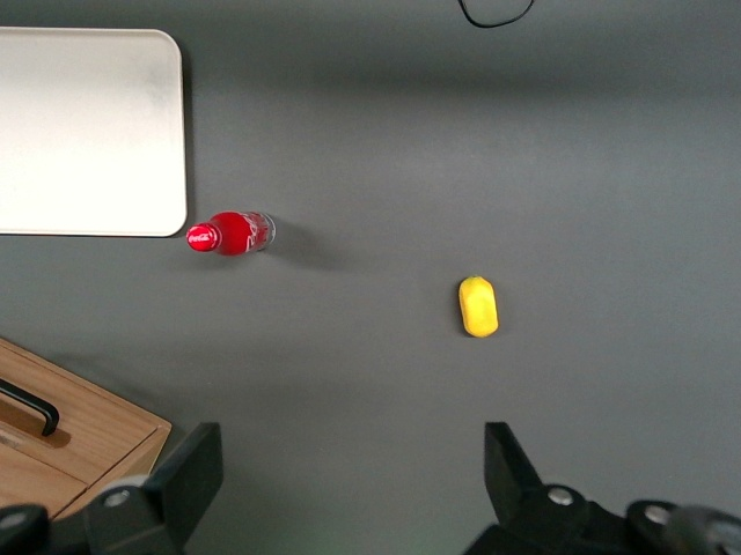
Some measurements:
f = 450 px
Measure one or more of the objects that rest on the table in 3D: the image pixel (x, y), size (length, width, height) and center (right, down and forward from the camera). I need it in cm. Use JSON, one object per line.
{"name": "red coca-cola bottle", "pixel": [227, 232], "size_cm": [4.6, 4.5, 18.0], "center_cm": [-15.1, -5.3, 52.4]}
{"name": "yellow block", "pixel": [477, 298], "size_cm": [7.7, 4.3, 4.9], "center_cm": [14.0, 3.9, 59.4]}

